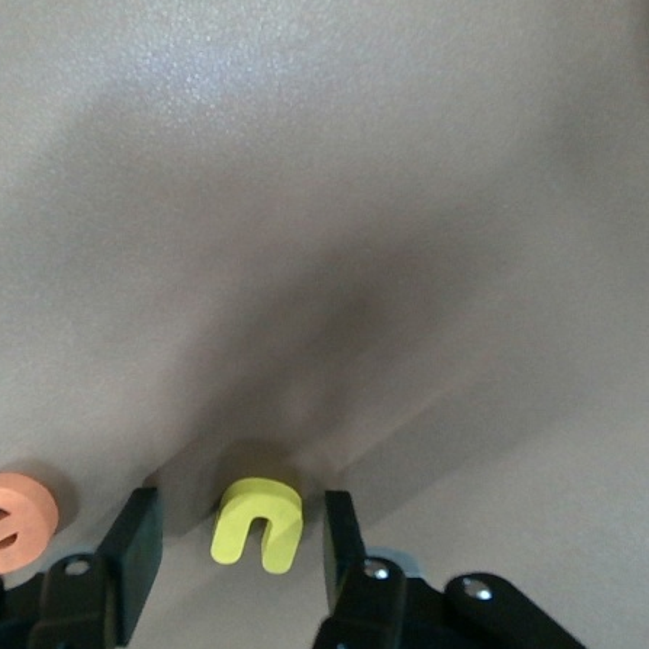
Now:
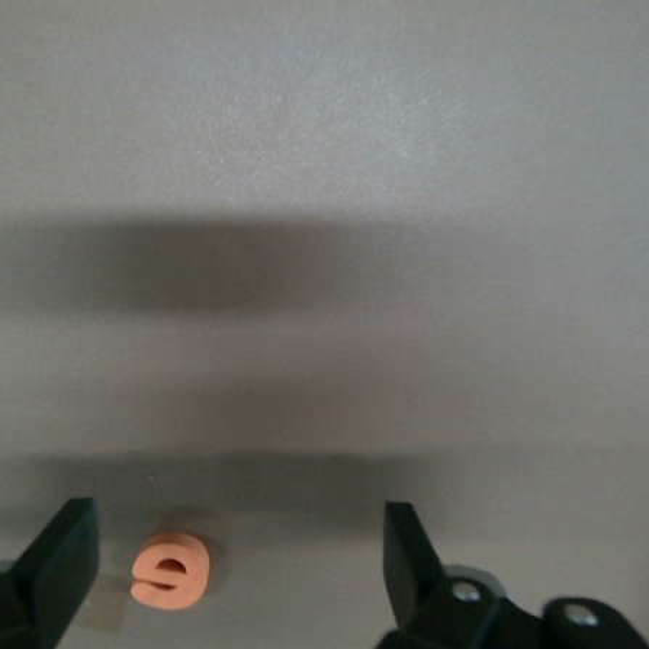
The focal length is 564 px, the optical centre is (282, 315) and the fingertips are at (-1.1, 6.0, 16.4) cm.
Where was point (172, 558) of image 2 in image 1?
out of view
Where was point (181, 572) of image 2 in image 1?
[15, 522]
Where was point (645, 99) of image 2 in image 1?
out of view
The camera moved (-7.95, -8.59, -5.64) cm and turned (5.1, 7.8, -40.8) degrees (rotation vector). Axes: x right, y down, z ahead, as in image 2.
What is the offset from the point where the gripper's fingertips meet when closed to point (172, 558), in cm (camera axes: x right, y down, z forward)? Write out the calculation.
Match in image 1: out of view, so can't triangulate
Depth ≈ 18.6 cm
Right of the camera = (x - centre x) * depth / focal length = (172 - 282) * 18.6 / 564 = -3.6 cm
Down from the camera = (y - centre y) * depth / focal length = (558 - 315) * 18.6 / 564 = 8.0 cm
Offset = (right, down, depth) - fingertips = (-3.6, 8.0, 18.6) - (-1.1, 6.0, 16.4) = (-2.5, 2.0, 2.2) cm
Between the fingers? no
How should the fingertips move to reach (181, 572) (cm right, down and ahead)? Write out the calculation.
Match in image 1: (15, 522)
Lens distortion: small
With the camera's turn undone = (15, 522) rotated by (-5.1, -7.8, 40.8) degrees = (-187, 316)
Shift in x = -187 - 181 = -368 px
Pixels from centre = -187 - 282 = -469 px
Depth = (focal length * move right - pixels from centre * move ahead) / shift = (564 * (-7.95) - (-469) * (-5.64)) / (-368) = (-4483.8 - 2645.16) / (-368) = -7128.96 / (-368) = 19.4 cm
Right of the camera = (x - centre x) * depth / focal length = (181 - 282) * 19.4 / 564 = -3.5 cm
Down from the camera = (y - centre y) * depth / focal length = (572 - 315) * 19.4 / 564 = 8.8 cm
Offset = (right, down, depth) - fingertips = (-3.5, 8.8, 19.4) - (-1.1, 6.0, 16.4) = (-2.4, 2.8, 3.0) cm
Between the fingers? no
